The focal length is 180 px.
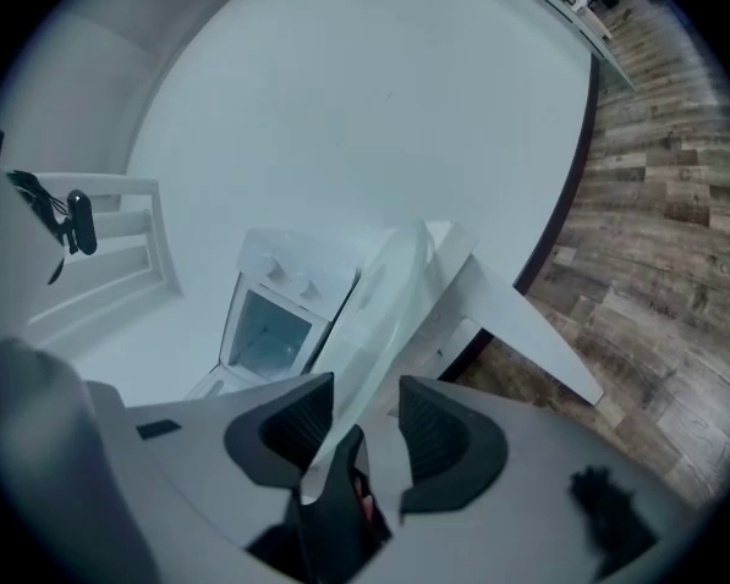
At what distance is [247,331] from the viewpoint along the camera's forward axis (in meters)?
0.54

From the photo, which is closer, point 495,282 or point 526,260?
point 495,282

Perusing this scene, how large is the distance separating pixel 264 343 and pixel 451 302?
693mm

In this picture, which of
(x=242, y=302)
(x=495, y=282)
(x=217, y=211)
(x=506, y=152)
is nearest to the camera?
(x=495, y=282)

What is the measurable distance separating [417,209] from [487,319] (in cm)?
58.0

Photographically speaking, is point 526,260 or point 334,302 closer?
point 334,302

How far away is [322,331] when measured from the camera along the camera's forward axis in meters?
0.42

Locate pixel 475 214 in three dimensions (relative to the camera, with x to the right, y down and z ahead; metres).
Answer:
(0.427, -0.300, 0.622)

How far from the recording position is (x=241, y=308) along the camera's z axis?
402mm

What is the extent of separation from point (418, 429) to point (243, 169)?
938 mm

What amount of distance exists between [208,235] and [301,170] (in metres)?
0.53

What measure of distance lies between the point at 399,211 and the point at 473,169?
352 mm

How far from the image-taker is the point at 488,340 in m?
0.82

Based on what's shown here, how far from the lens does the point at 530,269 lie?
2.322ft

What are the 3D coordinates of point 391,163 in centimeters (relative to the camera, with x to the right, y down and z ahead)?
(9.6, -46.7, 58.4)

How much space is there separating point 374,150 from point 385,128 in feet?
0.33

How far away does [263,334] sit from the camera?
0.67m

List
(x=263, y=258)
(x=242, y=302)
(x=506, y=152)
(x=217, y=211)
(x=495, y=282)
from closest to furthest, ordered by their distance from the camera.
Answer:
(x=495, y=282)
(x=263, y=258)
(x=242, y=302)
(x=506, y=152)
(x=217, y=211)

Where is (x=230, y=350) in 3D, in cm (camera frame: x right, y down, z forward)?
(-37.3, 16.3, 44.1)

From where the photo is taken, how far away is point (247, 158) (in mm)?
585

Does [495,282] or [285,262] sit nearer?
[495,282]

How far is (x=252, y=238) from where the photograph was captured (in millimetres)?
323

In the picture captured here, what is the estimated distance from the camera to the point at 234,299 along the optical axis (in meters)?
0.39
